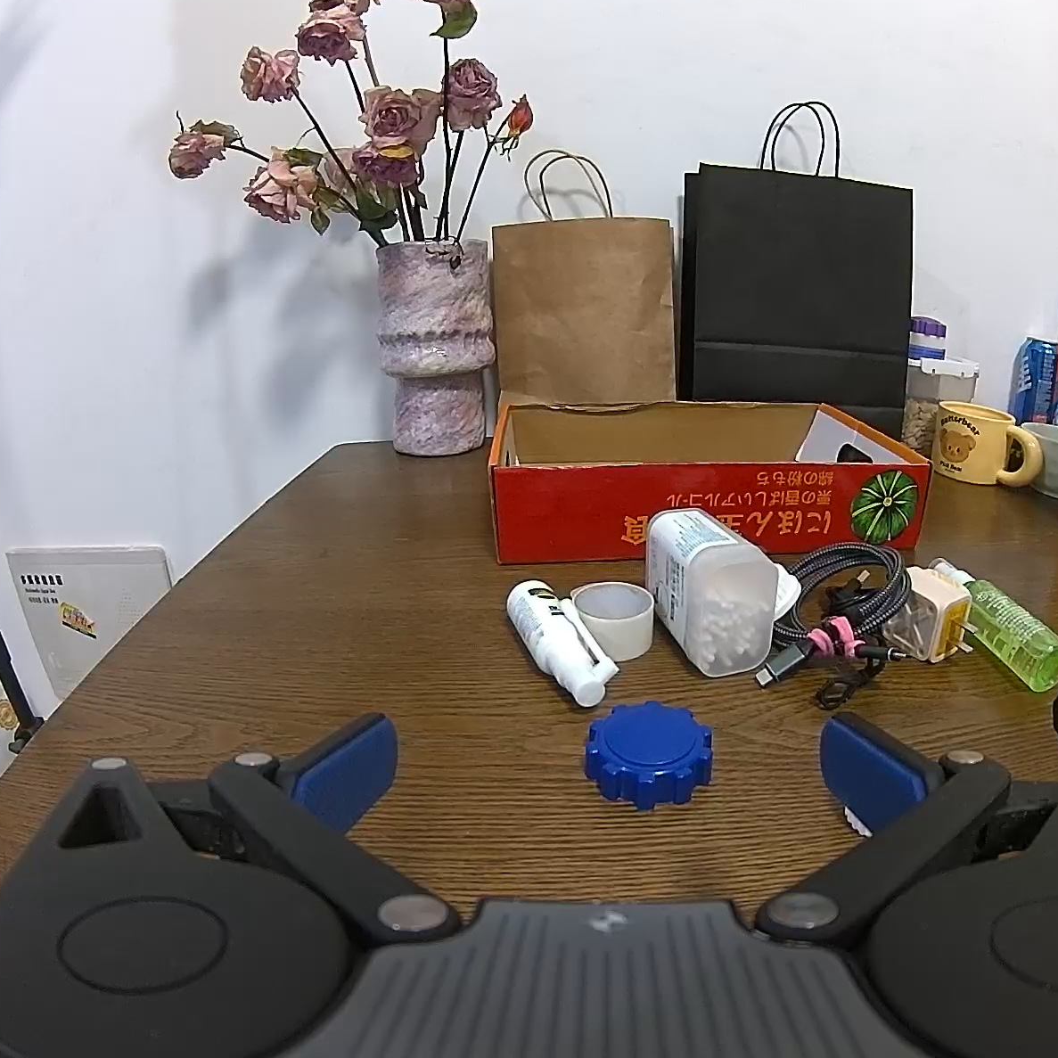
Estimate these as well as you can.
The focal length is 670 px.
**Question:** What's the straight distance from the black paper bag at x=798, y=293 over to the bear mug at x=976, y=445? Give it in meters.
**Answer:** 0.259 meters.

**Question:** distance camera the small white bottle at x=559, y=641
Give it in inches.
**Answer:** 12.7 inches.

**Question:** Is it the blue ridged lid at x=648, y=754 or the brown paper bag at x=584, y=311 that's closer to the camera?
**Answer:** The blue ridged lid.

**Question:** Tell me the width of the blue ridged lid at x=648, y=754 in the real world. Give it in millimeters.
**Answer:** 52 millimeters.

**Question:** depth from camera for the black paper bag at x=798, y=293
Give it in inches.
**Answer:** 26.2 inches.

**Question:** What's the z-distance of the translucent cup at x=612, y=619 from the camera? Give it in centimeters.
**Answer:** 37.5 centimeters.

